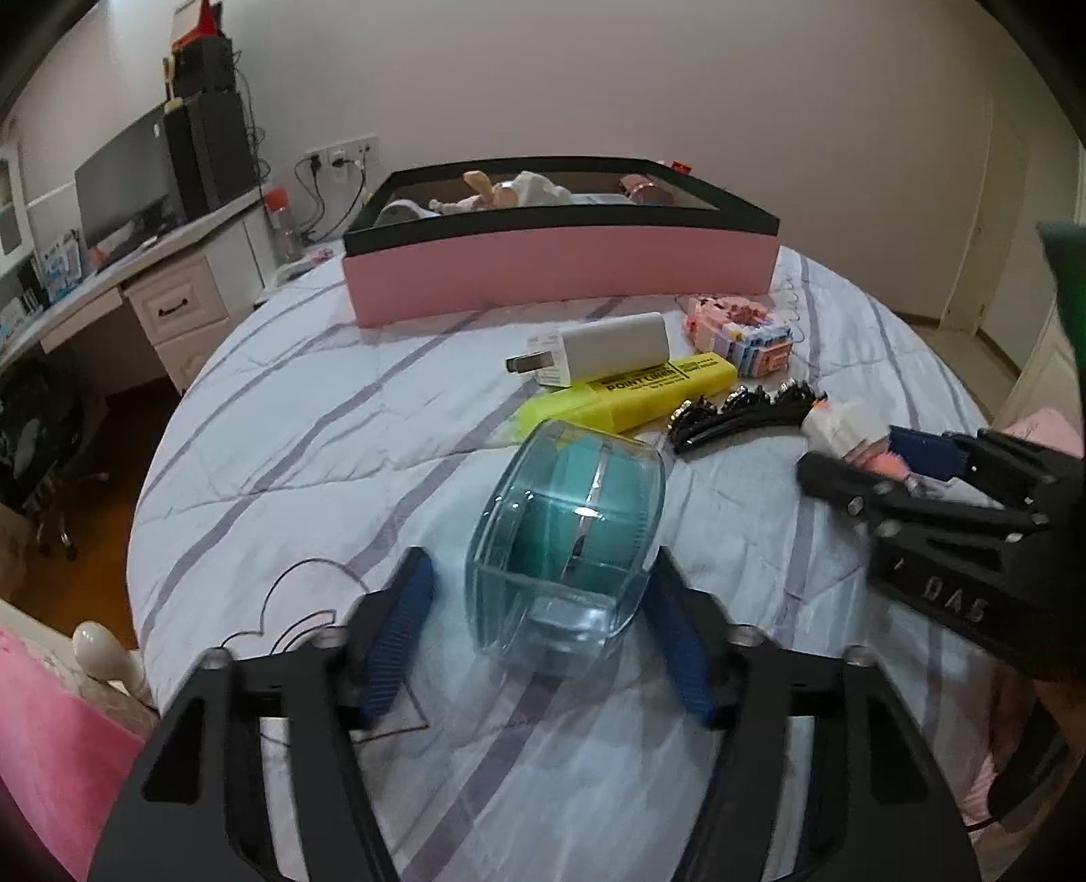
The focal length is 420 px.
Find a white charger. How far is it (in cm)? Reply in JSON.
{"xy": [594, 350], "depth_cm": 15.4}
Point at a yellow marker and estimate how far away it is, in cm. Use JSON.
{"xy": [631, 399], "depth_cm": 15.3}
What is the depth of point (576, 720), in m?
0.086
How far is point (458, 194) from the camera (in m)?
0.365
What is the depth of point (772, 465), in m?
0.144
